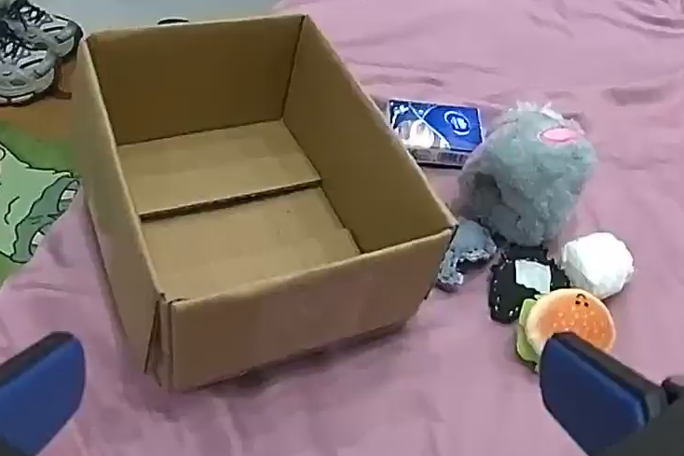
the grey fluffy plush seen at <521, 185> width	73 mm
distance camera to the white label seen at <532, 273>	433 mm
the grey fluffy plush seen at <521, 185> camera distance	427 mm
